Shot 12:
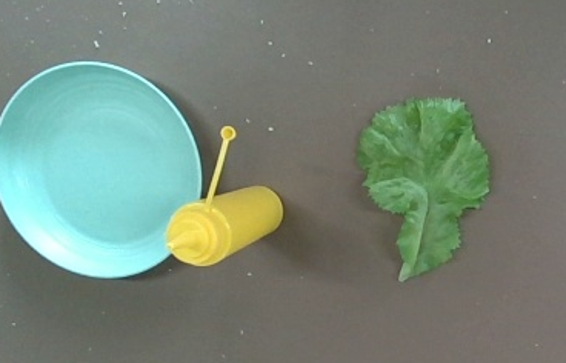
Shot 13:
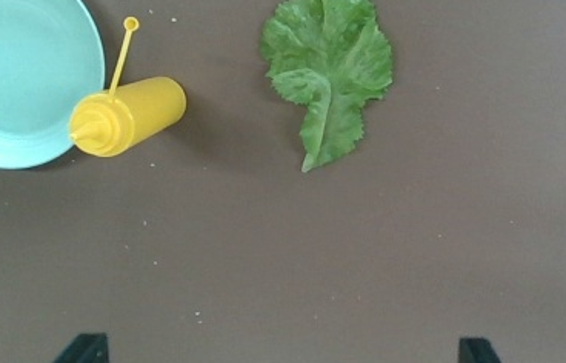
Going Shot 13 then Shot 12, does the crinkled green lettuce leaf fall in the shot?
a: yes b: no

a

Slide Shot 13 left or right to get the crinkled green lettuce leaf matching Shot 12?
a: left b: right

b

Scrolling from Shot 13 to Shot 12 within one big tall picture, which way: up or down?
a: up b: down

a

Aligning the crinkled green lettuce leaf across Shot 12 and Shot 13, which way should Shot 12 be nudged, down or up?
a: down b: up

b

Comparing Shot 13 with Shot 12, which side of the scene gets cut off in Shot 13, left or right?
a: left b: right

a

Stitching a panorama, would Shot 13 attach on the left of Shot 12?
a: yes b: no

b

